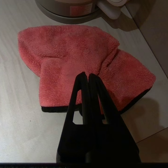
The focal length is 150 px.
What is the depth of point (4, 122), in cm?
22.5
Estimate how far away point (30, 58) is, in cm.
23.2
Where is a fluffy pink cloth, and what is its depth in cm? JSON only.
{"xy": [81, 60], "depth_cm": 19.5}
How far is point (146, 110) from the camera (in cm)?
23.4
